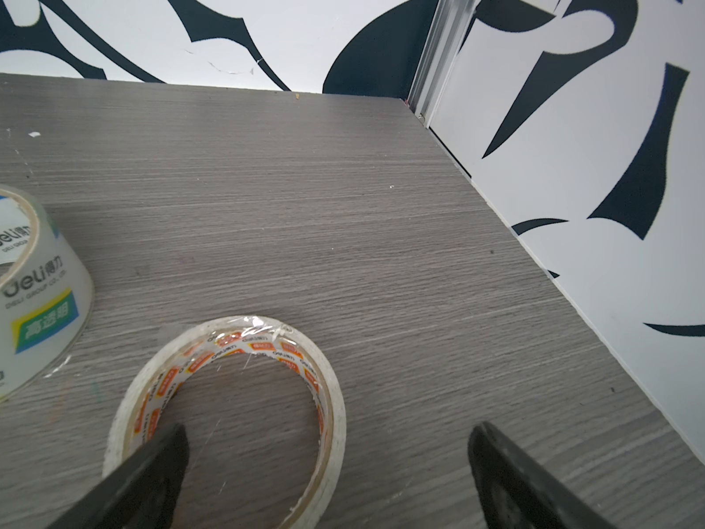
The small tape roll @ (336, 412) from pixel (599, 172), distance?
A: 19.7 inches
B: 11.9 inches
B: 11.9 inches
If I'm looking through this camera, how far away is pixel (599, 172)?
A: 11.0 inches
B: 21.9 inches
A: 11.0 inches
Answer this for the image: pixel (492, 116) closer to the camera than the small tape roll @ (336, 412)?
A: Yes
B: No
B: No
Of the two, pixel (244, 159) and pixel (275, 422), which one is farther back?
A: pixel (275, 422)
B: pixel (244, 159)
B: pixel (244, 159)
